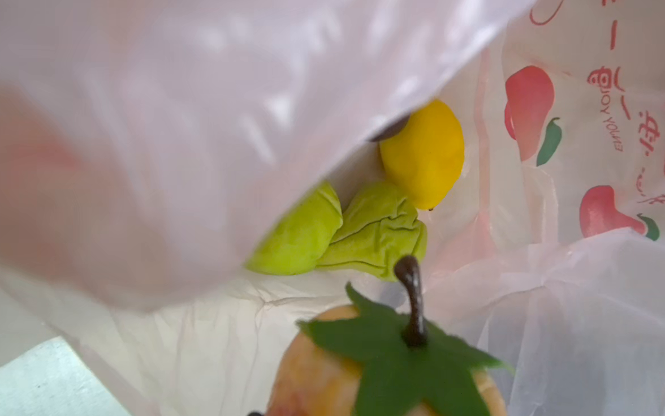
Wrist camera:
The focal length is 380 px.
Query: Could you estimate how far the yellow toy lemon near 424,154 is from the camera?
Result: Approx. 267 mm.
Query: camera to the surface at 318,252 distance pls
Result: Approx. 209 mm.
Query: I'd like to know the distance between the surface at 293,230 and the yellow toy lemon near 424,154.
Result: Approx. 120 mm.
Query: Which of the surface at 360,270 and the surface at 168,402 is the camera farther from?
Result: The surface at 360,270.
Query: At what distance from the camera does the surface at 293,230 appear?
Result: Approx. 198 mm.
